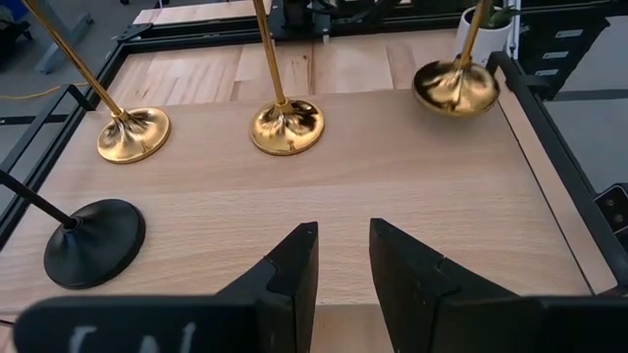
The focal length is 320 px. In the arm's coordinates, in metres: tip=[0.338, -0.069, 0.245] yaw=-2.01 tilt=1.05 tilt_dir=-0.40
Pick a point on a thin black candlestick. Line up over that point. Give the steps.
Thin black candlestick: pixel (10, 181)
Spot straight below the gripper: (347, 342)
Offset right in the picture ~ -0.186 m
Offset up in the picture ~ 0.057 m
Picture right, in the arm's axes = (cos(yaw), sin(yaw)) = (cos(-2.01), sin(-2.01)) = (-0.425, -0.905)
Picture up, in the arm's axes = (-sin(yaw), cos(yaw)) = (0.905, -0.425)
Move = offset right * picture right + offset up * picture up = -0.186 * (-0.425, -0.905) + 0.057 * (0.905, -0.425) = (0.131, 0.144) m
New position = tip + move = (0.338, -0.069) + (0.131, 0.144) = (0.469, 0.075) m
Distance to move = sqrt(0.131**2 + 0.144**2) = 0.195 m
Already lined up (within 0.02 m)? 0.195 >= 0.02, so no
